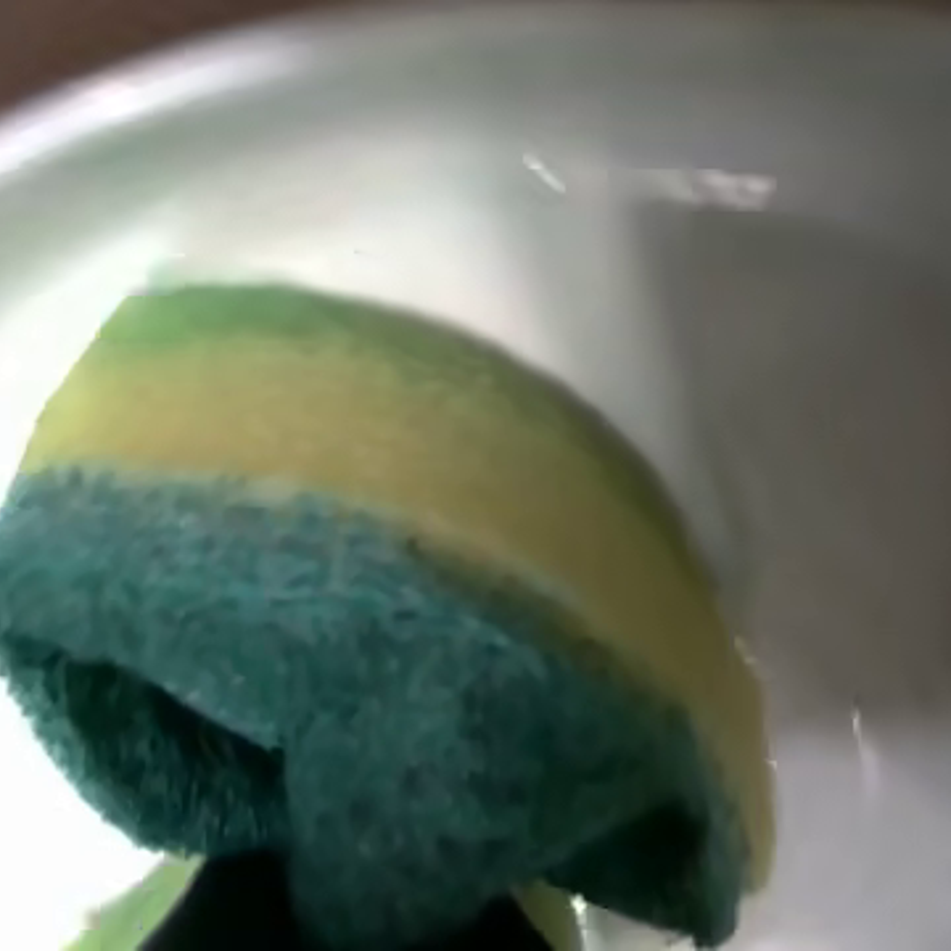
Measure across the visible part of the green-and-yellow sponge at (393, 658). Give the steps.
Real size ~ 4.5 cm
Edge pixels: (285, 853), (550, 380)
Size in pixels = sqrt((550 - 285)**2 + (853 - 380)**2) = 542 px
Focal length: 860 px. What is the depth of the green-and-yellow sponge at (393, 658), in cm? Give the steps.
Distance from the camera = focal length * real size / size in pixels = 860 * 4.5 / 542 = 7.1 cm
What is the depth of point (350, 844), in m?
0.07
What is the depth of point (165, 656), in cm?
7.2
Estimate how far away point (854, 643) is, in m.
0.09
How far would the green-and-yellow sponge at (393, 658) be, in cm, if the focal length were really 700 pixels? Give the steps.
Distance from the camera = focal length * real size / size in pixels = 700 * 4.5 / 542 = 5.8 cm
